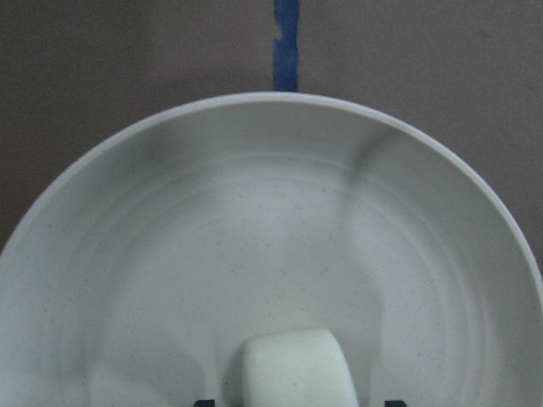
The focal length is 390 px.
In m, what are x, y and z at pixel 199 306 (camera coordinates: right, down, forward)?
(-0.028, 0.039, 0.154)

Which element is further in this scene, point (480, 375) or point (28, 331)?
point (480, 375)

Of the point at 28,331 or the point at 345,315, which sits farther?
the point at 345,315

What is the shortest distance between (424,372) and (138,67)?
0.164m

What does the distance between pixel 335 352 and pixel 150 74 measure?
0.122m

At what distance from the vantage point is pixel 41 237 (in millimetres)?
128

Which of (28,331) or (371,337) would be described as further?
(371,337)

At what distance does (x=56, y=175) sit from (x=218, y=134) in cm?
6.6

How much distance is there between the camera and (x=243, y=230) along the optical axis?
153 millimetres

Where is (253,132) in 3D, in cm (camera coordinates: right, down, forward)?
(-0.6, -2.5, 13.6)

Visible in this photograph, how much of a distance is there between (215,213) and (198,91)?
0.154ft

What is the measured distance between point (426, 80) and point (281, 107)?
0.067 metres

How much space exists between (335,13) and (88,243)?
0.412 feet

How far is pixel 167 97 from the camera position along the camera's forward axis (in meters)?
0.149

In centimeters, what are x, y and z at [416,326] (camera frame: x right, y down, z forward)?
(5.9, 4.9, 16.1)

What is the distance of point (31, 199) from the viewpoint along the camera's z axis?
14.9 cm

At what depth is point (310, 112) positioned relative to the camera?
13.0cm

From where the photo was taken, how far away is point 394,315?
0.160m

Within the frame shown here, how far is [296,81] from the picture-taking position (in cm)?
15.3

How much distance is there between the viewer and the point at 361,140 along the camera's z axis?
137mm

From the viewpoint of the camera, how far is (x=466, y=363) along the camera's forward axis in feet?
0.520
